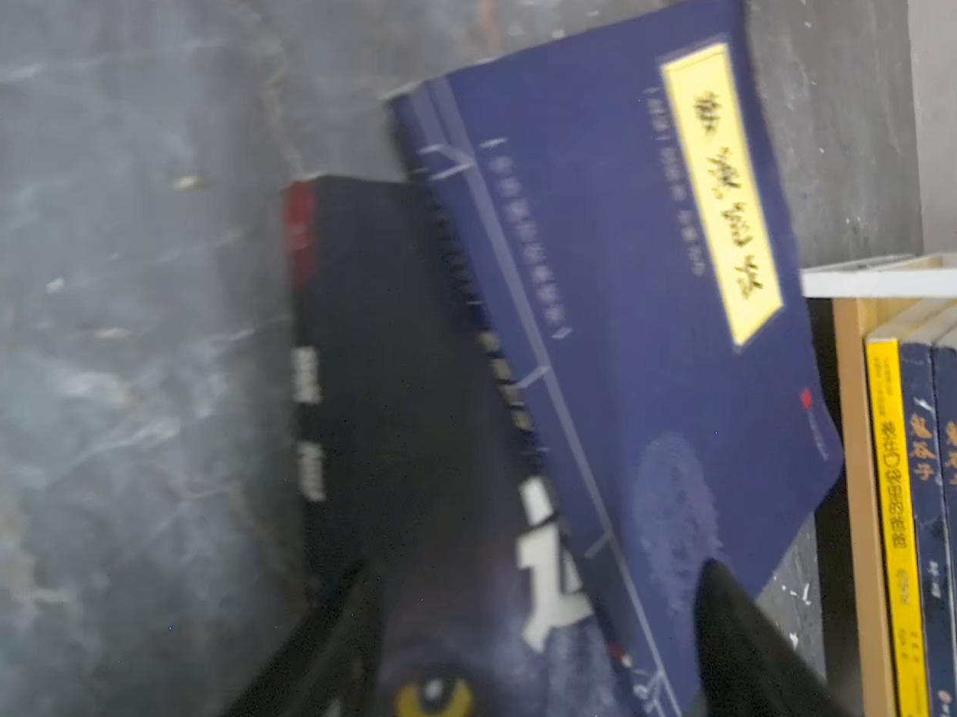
The yellow label at pixel <697, 75> lies ahead of the gripper tips, along the gripper axis, by 0.112 metres.
For the fingers to line up with the navy book at pixel <595, 161>, the hand should shift 0.012 metres to the right.
The lateral offset of the yellow label at pixel <697, 75> from the gripper fingertips is 0.047 metres to the right.
Moving straight along its axis, the tool tip reaches the level of the navy book at pixel <595, 161> after 0.074 metres.
In the wrist camera image, the vertical offset of the yellow label at pixel <697, 75> from the gripper's pointing line is 0.072 metres up.
To line the gripper up with the navy book at pixel <595, 161> in its own frame, it must move 0.055 metres up.
